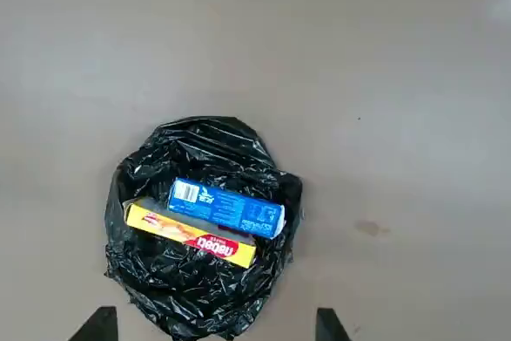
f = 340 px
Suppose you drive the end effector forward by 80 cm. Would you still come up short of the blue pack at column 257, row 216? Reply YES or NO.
NO
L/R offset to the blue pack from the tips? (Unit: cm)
3.5 cm to the right to line up with the blue pack.
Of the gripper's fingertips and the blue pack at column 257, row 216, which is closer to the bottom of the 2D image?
The gripper's fingertips are nearer the bottom of the 2D image than the blue pack at column 257, row 216.
